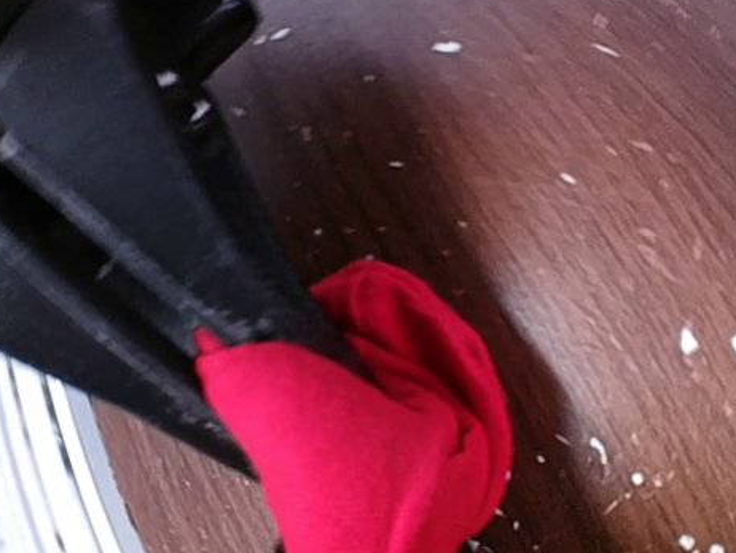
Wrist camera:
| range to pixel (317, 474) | 6.7 cm |
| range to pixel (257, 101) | 13.7 cm |
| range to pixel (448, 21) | 11.0 cm |
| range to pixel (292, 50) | 13.3 cm |
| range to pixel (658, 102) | 8.5 cm |
